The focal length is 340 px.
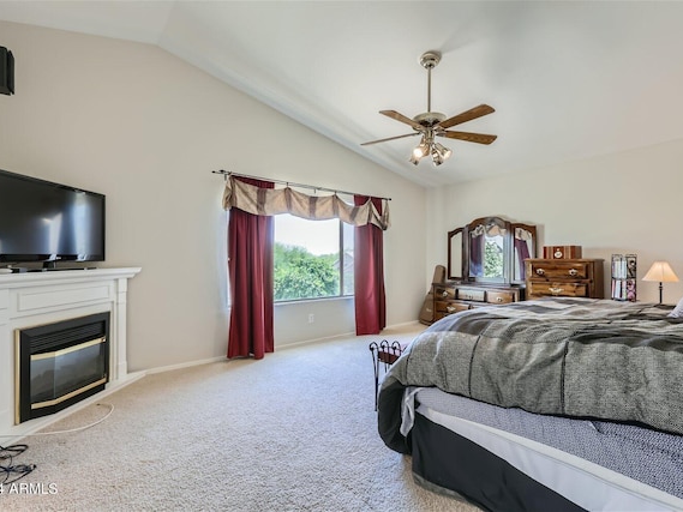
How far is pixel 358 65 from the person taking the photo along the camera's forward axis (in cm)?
324

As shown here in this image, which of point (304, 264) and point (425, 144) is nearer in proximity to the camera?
point (425, 144)

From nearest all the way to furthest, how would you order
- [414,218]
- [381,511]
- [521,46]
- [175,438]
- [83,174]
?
[381,511] → [175,438] → [521,46] → [83,174] → [414,218]

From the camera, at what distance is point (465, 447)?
5.14ft

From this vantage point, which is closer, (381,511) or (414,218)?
(381,511)

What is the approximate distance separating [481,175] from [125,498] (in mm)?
5216

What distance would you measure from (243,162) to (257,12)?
5.14 ft

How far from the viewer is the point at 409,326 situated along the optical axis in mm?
5504

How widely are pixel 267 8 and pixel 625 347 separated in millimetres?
3284

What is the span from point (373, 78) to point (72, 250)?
3028mm

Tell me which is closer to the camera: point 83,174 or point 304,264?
point 83,174

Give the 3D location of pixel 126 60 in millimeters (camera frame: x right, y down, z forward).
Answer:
(-2048, -1871, 3370)

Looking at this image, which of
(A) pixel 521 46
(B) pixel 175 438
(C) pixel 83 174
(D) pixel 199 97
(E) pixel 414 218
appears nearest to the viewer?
(B) pixel 175 438

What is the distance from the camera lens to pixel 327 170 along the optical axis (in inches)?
187

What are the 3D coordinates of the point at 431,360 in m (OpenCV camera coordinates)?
(0.44, 0.50, 1.65)

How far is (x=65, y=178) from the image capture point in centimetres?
304

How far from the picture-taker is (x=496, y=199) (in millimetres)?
5024

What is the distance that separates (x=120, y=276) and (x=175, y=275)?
551 mm

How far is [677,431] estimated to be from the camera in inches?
40.4

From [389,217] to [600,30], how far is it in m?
3.32

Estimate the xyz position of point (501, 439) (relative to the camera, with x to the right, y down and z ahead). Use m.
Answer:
(0.68, 0.78, 1.44)

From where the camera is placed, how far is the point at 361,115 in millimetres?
4056

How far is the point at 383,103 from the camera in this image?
3720mm
